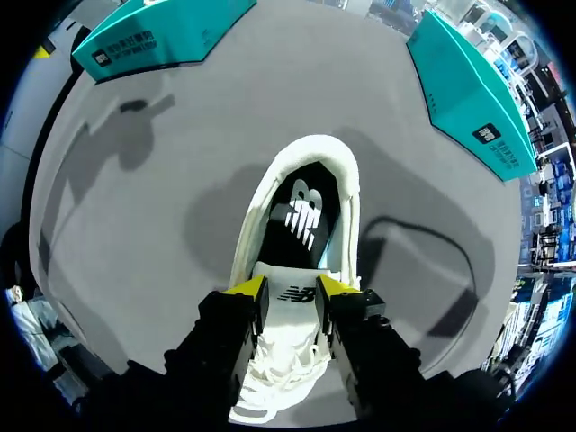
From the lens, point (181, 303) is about 179 millimetres away.
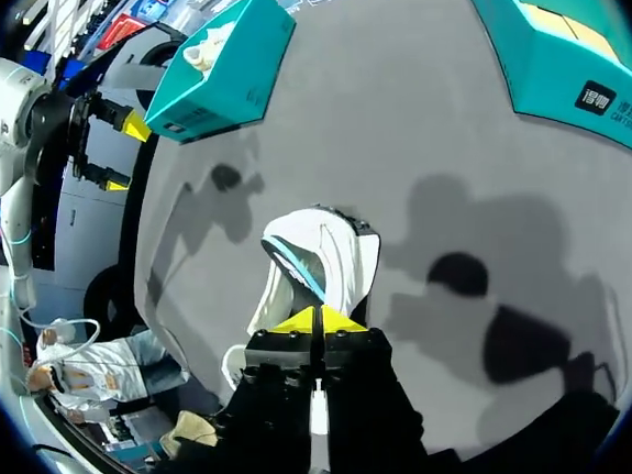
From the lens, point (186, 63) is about 489 millimetres away.
